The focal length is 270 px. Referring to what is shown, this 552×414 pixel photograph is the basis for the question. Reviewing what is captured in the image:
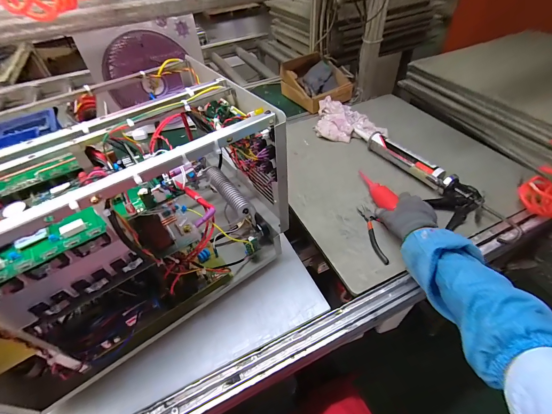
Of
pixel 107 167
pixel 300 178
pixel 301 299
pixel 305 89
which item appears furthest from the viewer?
pixel 305 89

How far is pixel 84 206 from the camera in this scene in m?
0.275

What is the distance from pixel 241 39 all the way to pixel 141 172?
165.1 cm

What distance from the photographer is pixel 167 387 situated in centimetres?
42.5

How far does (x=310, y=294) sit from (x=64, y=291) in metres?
0.375

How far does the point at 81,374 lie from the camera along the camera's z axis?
42.3 cm

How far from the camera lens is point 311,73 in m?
1.006

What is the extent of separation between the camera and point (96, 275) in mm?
347

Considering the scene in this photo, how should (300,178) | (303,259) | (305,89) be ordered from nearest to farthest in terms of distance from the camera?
(300,178) → (303,259) → (305,89)

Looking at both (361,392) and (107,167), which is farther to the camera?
(361,392)

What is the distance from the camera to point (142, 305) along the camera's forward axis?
45.3 cm

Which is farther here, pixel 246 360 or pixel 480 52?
pixel 480 52

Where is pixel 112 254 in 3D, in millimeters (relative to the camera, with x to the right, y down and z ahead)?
(-211, 61, 351)

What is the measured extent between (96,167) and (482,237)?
71.8cm

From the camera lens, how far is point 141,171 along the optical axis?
29.7 centimetres

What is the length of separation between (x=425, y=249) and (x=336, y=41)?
1093mm

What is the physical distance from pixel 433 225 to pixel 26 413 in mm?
697

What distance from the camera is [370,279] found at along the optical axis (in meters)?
0.527

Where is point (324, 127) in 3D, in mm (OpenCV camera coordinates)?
(149, -243, 830)

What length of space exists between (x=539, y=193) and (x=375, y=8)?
0.660 metres

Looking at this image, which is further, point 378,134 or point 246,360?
point 378,134

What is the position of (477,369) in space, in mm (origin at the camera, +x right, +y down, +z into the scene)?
(244, 198, 330)

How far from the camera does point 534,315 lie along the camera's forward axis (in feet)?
1.031
